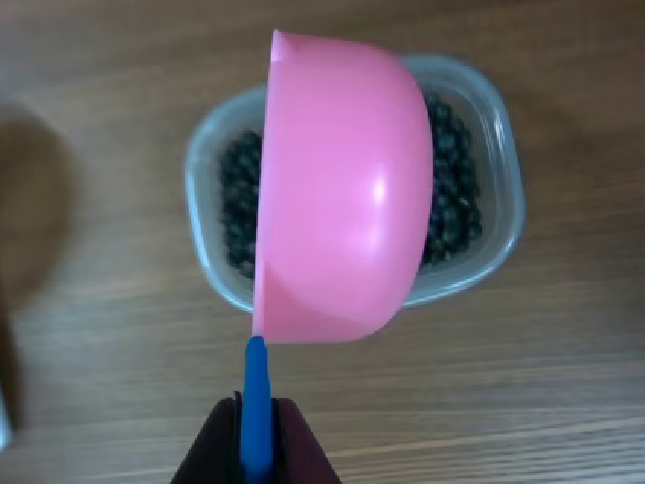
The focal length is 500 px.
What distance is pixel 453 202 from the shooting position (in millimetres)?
270

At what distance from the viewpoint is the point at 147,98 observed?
31.9 centimetres

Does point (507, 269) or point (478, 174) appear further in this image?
point (507, 269)

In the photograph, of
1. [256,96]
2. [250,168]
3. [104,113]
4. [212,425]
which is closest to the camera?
[212,425]

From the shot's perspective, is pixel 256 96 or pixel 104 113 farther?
pixel 104 113

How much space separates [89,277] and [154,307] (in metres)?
0.051

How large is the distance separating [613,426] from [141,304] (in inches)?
11.98

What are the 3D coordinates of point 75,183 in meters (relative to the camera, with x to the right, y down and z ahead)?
(-0.169, -0.040, 0.319)

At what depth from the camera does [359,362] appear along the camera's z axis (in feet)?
1.053

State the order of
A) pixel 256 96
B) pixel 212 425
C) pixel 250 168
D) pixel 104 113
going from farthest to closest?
pixel 104 113 > pixel 250 168 > pixel 256 96 > pixel 212 425

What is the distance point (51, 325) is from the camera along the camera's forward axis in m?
0.320

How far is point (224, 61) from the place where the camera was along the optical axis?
0.319 metres

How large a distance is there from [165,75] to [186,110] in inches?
1.11

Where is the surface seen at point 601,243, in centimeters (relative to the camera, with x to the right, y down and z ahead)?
(16.6, 0.1, 32.1)

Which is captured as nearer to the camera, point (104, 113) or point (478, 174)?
point (478, 174)

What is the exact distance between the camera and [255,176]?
0.894 feet

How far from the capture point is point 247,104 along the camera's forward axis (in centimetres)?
24.9

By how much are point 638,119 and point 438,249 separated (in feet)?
0.514

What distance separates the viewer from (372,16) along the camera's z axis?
319 mm

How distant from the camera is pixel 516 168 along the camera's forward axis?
24.9cm

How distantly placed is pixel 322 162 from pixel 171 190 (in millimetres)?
238

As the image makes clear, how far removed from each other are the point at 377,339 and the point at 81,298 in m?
0.200

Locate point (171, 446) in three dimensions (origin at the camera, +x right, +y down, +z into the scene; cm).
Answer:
(-10.1, 13.7, 32.1)
